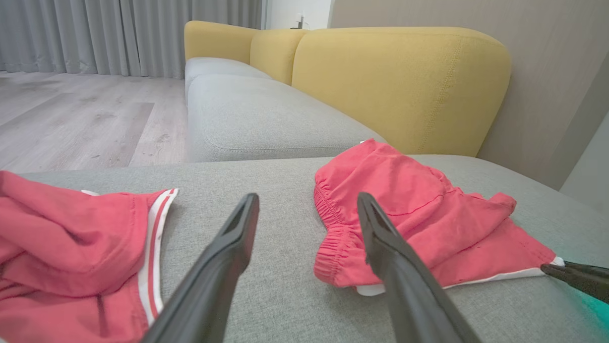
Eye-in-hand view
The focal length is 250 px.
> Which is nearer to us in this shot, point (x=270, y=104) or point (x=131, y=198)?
point (x=131, y=198)
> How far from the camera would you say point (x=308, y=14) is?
around 202.4 centimeters
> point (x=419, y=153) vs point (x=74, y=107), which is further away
point (x=74, y=107)
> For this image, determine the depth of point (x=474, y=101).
around 69.5 centimeters
